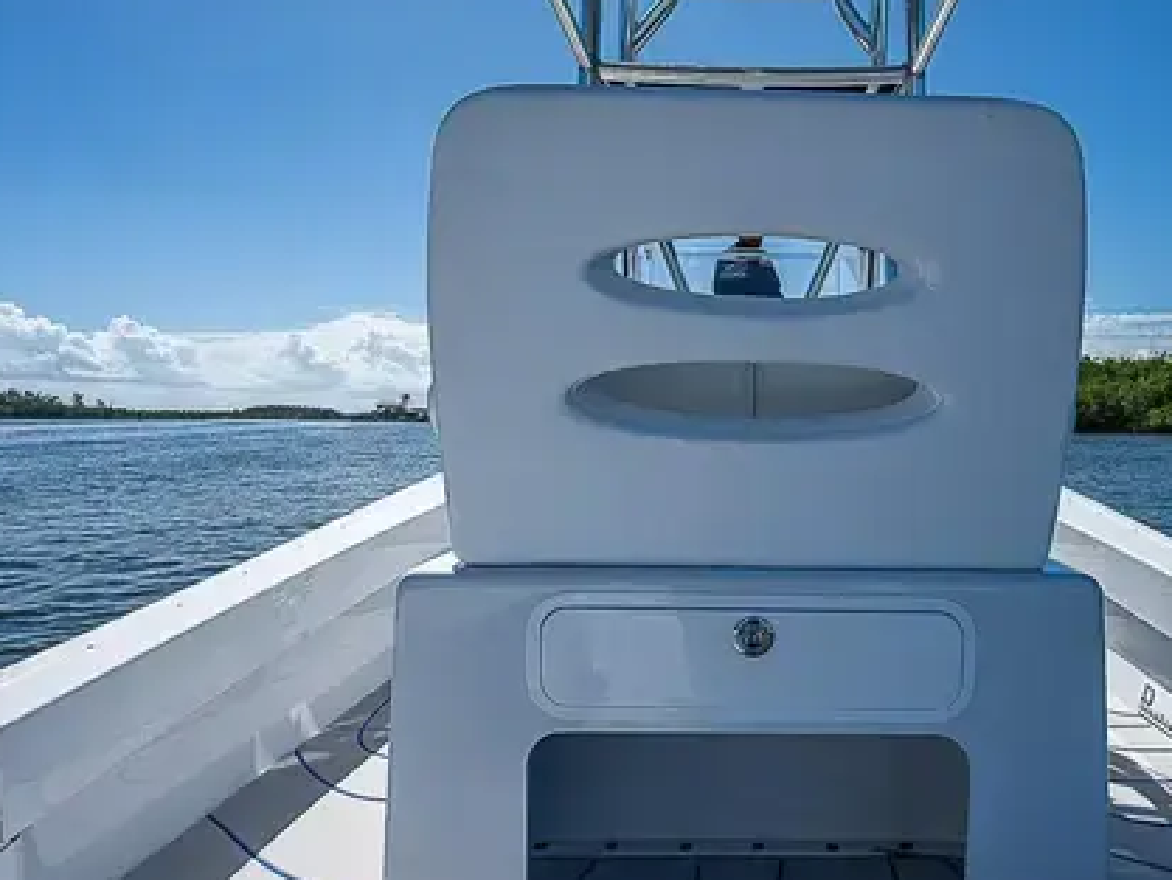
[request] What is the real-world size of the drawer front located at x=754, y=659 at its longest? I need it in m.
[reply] 0.478 metres.
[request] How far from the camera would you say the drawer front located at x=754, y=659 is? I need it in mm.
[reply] 1262 millimetres.
